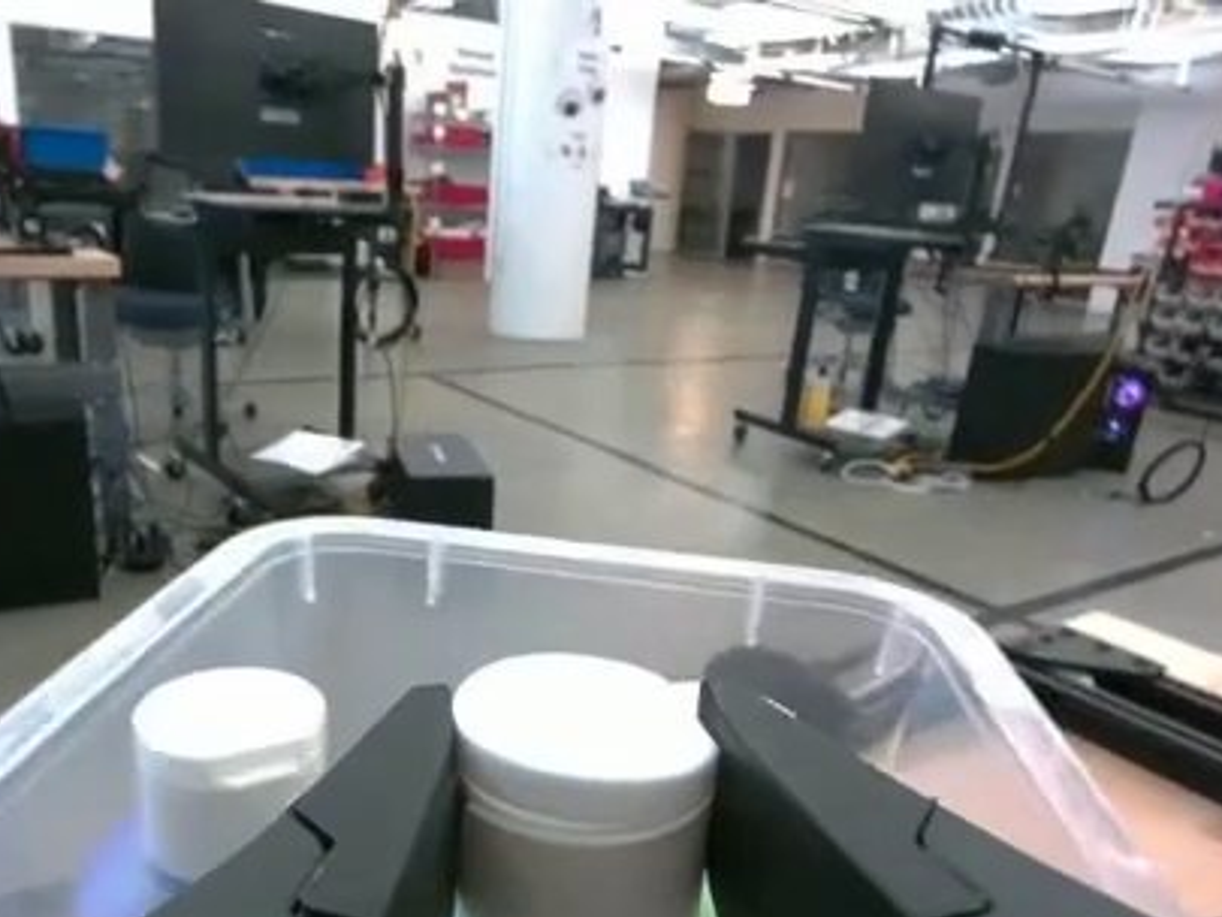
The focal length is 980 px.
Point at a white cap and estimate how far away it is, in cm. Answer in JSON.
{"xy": [586, 749], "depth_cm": 9.0}
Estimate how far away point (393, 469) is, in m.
3.264
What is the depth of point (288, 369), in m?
4.766
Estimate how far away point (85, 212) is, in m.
3.304
